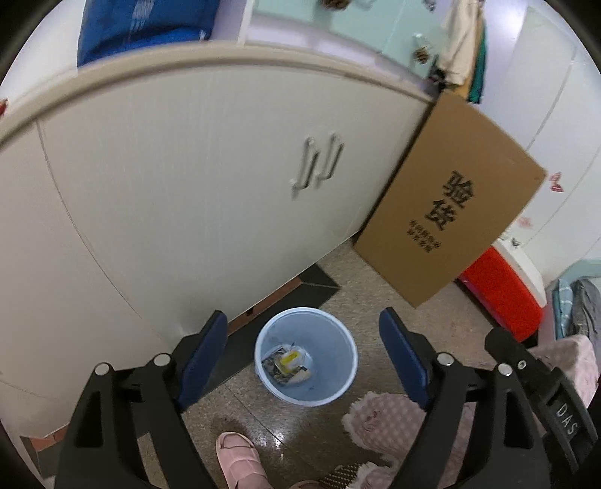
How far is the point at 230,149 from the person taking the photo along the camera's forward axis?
9.76 inches

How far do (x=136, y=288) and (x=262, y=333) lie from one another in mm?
308

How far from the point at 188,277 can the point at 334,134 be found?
0.360m

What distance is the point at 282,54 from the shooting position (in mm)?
185

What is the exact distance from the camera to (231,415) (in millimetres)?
557

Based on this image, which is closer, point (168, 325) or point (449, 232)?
point (168, 325)

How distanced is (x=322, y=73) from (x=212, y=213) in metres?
0.249

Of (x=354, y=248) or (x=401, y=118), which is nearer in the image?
(x=401, y=118)

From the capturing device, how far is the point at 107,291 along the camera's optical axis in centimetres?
23.1

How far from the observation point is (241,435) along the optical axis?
1.629 ft

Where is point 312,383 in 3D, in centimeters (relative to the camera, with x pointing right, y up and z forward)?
(3.1, -40.9, 63.1)

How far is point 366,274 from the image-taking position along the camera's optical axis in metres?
1.037

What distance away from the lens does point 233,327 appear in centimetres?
73.8

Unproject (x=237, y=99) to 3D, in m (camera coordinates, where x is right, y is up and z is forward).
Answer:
(-0.068, 0.160, 0.200)

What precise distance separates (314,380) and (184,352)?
2.217 feet

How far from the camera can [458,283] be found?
1160 millimetres

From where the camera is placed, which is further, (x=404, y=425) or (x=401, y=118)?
(x=401, y=118)
